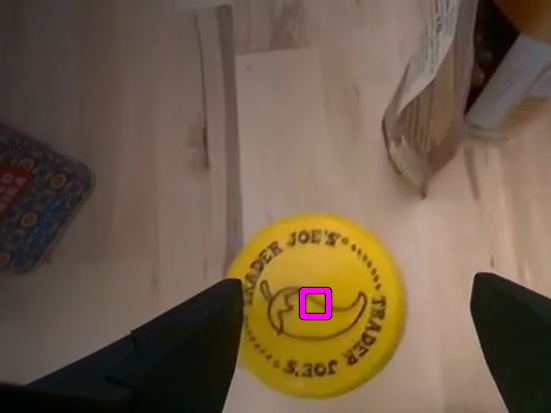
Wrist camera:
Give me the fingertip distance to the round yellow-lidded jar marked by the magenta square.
0.011 m, roughly.
